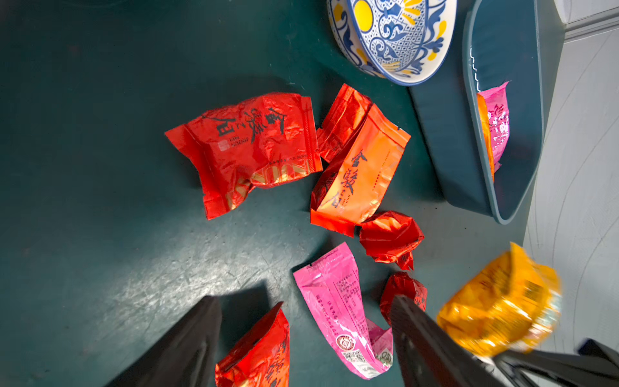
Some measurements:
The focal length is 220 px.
Estimate the actual length of the orange sachet @ (349, 191). -> Roughly 99mm at its longest.
Before I go further, how long is the red tea bag @ (250, 145)? -> Approximately 82mm.
To grasp the orange sachet @ (349, 191), what opening width is needed? -> About 53mm across.
i need the depth for the red tea bag @ (250, 145) -> Looks like 129mm.
Tell me how far into the scene the orange sachet @ (349, 191) sits, measured from the camera. -> It's 174mm away.
